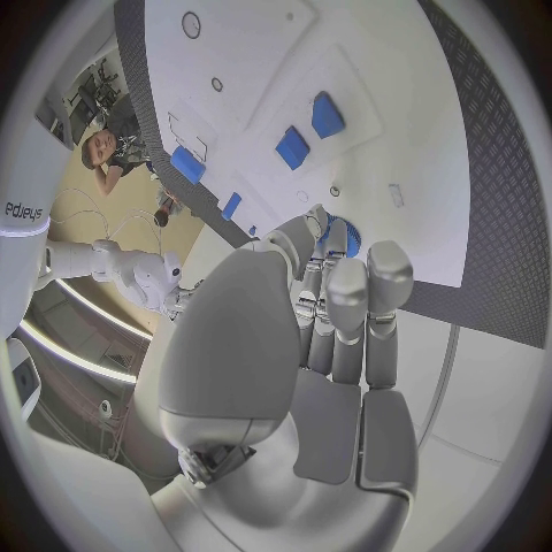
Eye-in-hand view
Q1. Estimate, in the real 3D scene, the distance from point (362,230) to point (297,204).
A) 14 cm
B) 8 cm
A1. B) 8 cm

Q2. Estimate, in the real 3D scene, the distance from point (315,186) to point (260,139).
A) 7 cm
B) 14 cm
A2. A) 7 cm

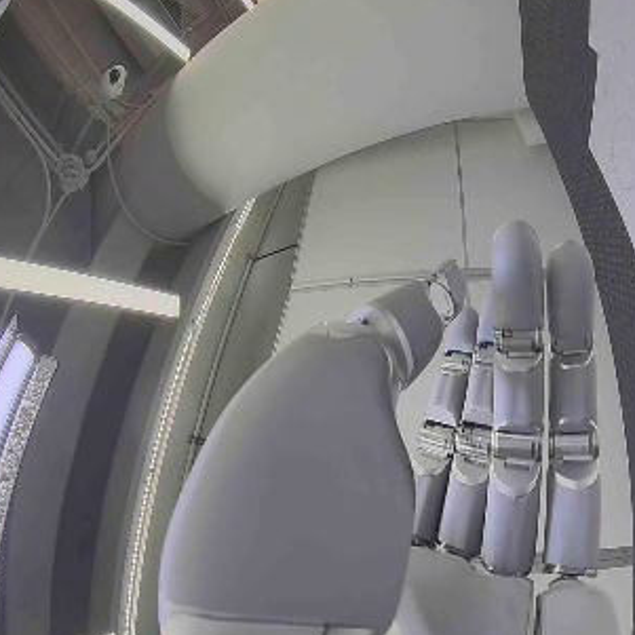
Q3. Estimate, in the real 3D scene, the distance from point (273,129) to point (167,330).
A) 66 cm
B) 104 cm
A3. B) 104 cm

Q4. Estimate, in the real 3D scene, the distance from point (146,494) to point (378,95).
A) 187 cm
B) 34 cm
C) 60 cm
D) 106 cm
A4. A) 187 cm

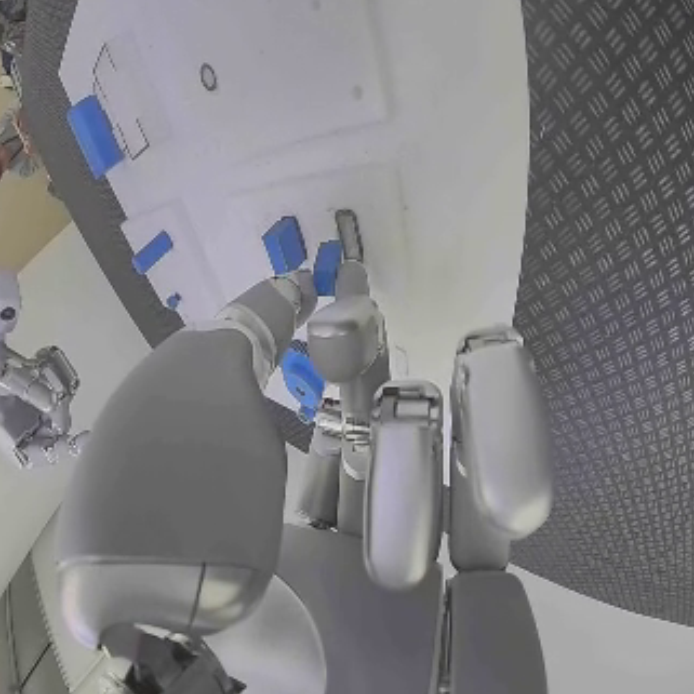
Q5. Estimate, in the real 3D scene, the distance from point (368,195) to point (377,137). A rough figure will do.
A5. 2 cm

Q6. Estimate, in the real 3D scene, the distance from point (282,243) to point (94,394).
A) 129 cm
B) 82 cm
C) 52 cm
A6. A) 129 cm

